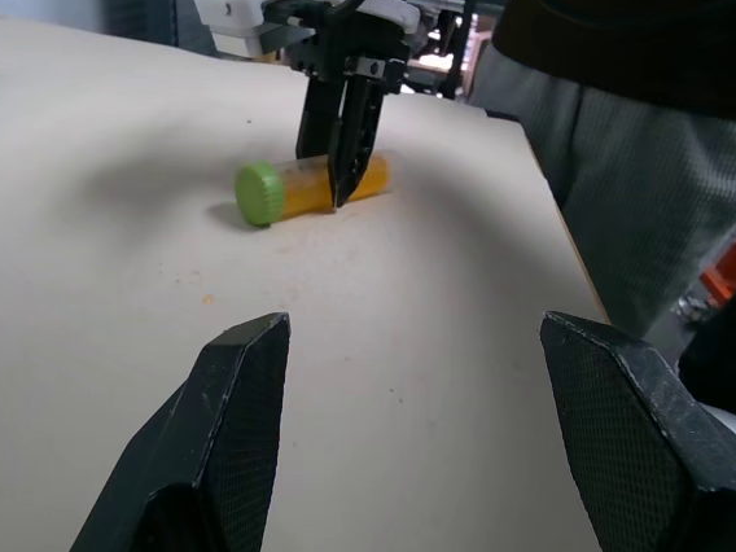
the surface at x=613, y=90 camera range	0.546 metres
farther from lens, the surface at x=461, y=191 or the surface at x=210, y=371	The surface at x=461, y=191
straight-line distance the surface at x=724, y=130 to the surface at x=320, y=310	0.497 metres
